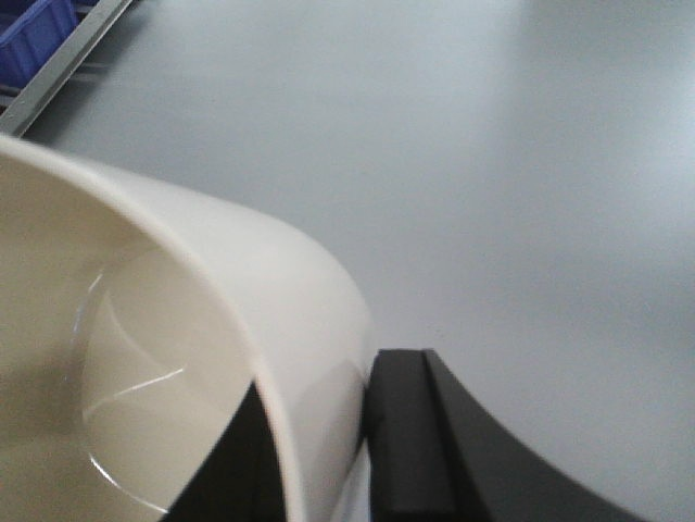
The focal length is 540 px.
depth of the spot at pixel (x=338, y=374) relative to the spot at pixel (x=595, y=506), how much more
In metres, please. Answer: 0.028
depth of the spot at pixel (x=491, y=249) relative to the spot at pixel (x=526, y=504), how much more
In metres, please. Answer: 1.262
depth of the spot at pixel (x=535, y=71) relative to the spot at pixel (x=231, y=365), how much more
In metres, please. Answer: 1.589
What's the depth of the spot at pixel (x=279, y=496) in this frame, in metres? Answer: 0.075
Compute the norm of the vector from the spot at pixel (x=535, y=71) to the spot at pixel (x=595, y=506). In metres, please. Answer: 1.869
